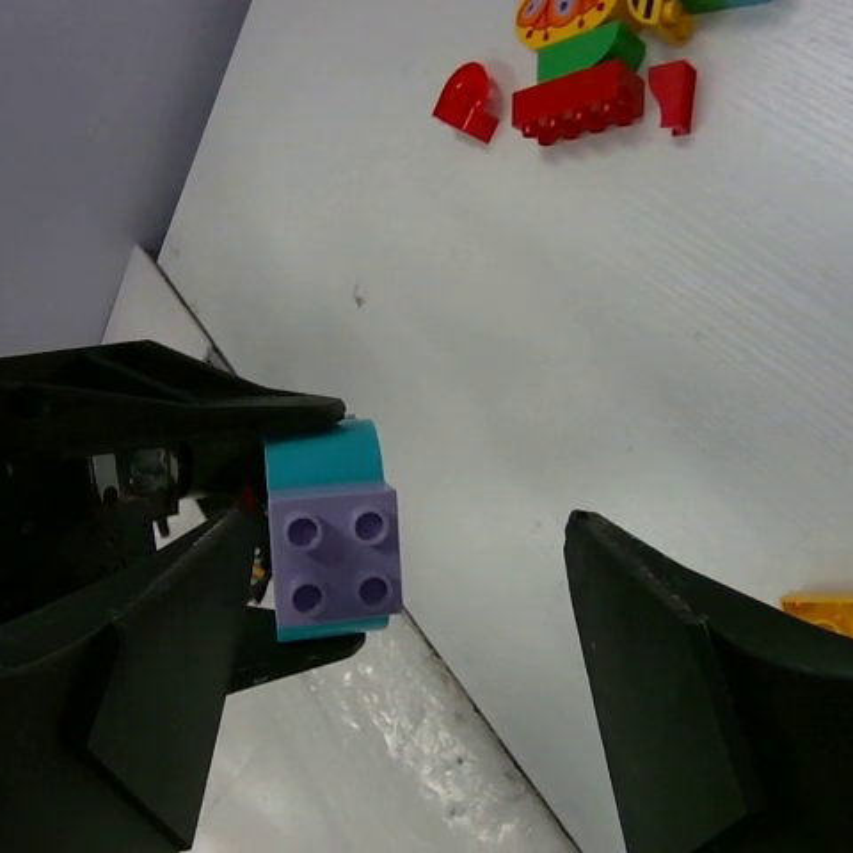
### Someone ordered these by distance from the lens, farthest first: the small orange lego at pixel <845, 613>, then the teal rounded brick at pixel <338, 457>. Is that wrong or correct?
correct

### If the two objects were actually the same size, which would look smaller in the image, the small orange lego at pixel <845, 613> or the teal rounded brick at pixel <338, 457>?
the small orange lego

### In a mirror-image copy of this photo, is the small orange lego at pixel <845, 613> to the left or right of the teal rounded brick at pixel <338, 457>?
left

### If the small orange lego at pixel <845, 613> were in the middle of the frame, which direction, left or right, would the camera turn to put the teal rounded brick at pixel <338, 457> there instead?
left

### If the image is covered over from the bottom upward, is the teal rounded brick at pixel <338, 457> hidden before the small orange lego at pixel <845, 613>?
no

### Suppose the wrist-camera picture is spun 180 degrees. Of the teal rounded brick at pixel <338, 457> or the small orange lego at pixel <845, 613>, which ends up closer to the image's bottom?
the teal rounded brick

